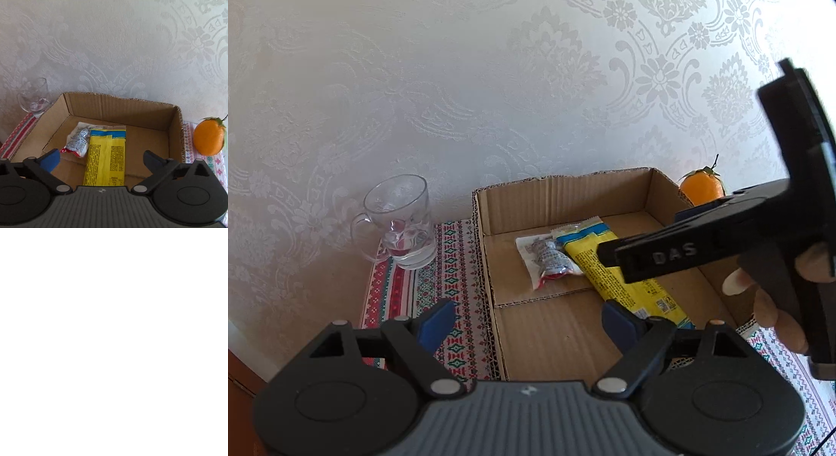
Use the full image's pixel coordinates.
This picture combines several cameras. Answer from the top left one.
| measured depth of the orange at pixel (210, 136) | 8.1 inches |
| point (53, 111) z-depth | 10.0 inches |
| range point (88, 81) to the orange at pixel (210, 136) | 11.8 inches |
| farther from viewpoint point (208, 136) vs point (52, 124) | Point (52, 124) |
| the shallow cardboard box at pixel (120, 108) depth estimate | 10.6 inches |
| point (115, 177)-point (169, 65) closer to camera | Point (115, 177) |
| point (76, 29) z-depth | 8.7 inches |
